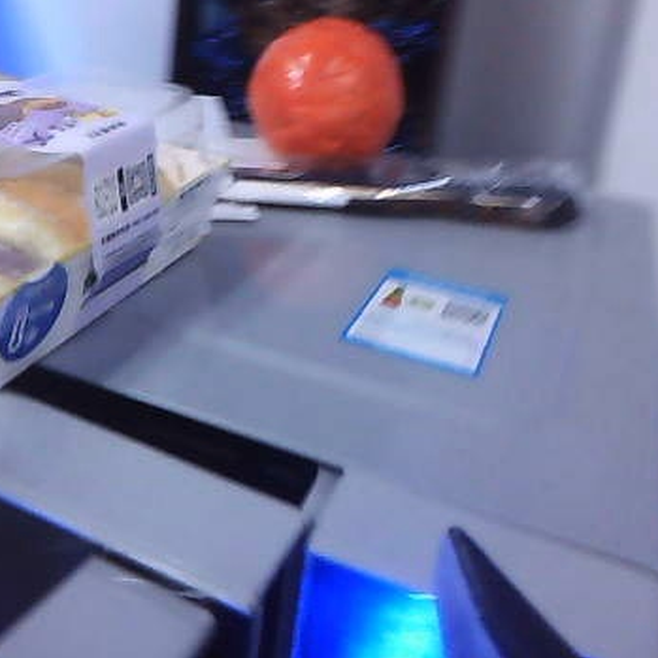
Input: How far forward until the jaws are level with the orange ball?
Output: 12.2 inches
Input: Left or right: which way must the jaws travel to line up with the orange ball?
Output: right
